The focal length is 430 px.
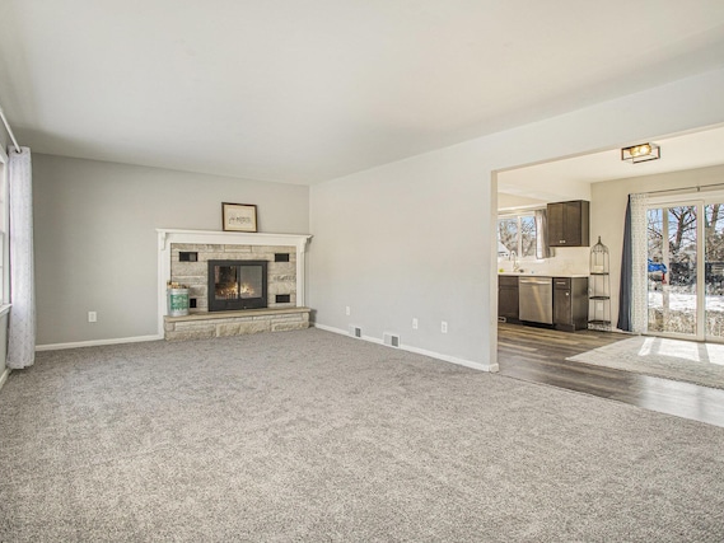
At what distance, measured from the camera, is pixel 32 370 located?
13.3 ft

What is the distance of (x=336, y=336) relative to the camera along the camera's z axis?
235 inches

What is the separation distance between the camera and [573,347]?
5.39 metres

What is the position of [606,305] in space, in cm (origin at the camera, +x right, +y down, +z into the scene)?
(392, 55, 690)

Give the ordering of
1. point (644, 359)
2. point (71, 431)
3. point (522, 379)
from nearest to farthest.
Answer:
point (71, 431) → point (522, 379) → point (644, 359)

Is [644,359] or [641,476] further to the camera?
[644,359]

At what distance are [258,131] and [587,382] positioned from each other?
3.78 m

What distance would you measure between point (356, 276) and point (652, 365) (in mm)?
3553

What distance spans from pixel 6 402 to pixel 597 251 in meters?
7.64

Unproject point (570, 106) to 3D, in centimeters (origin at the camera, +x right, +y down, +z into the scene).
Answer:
(164, -130, 338)

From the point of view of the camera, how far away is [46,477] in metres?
2.06

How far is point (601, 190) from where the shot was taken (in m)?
6.92

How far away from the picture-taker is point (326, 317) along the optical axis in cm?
662

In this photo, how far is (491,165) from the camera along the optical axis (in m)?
4.13

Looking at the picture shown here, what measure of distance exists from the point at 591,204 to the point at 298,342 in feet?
17.2

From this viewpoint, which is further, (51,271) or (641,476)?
(51,271)

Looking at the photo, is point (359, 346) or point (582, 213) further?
point (582, 213)

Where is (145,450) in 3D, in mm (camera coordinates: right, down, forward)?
(-1201, 995, 2366)

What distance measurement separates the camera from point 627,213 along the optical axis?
6.55m

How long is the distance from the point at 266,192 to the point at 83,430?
458 cm

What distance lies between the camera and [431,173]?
15.7 feet

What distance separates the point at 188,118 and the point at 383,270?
2847 mm

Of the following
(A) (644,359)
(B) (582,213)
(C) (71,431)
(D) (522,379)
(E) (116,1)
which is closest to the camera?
(E) (116,1)
